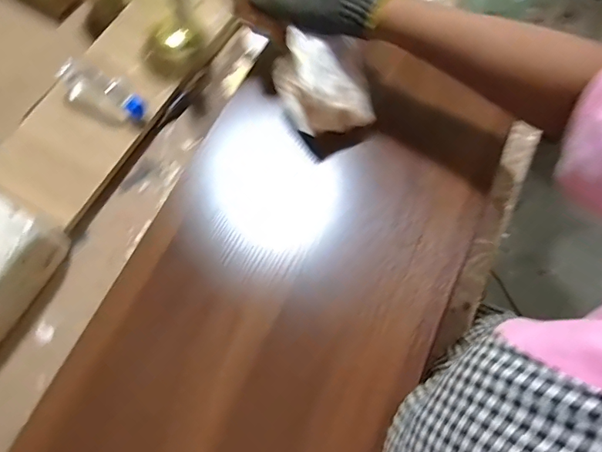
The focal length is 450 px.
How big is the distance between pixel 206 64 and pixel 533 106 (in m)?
0.53

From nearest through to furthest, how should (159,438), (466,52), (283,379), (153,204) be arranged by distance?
(466,52) → (159,438) → (283,379) → (153,204)

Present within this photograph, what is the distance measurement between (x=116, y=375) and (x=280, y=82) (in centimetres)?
38.0

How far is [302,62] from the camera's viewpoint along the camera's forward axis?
0.48 m

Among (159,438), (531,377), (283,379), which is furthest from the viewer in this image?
(283,379)

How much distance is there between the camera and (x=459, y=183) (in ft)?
1.63

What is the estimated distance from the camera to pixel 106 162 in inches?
26.37

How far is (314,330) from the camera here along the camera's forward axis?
55.7 cm

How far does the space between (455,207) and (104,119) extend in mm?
531

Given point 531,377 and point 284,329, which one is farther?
point 284,329

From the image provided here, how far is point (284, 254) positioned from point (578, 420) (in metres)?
0.38

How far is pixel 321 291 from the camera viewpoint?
55.7 cm

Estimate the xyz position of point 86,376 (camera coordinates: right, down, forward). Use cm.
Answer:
(-22.9, 16.1, 46.6)

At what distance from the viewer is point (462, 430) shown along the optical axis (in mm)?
277

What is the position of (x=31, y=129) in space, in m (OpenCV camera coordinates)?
(-0.435, -0.156, 0.697)

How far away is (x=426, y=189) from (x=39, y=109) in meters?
0.62

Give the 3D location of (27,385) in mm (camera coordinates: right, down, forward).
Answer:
(-362, 211, 570)

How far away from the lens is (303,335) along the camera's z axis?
0.56m

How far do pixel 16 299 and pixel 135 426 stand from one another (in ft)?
0.78

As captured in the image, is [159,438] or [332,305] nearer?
[159,438]

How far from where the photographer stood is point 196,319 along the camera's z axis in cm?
54.6

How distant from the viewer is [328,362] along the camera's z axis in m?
0.55
